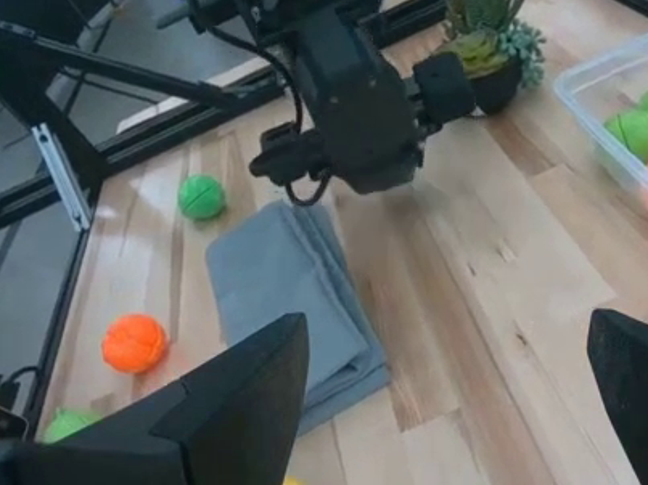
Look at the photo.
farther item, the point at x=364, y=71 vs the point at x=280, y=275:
point at x=280, y=275
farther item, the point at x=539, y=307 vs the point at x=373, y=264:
point at x=373, y=264
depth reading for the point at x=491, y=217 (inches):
17.3
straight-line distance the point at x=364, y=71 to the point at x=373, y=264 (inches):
8.1
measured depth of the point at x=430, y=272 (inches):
16.9
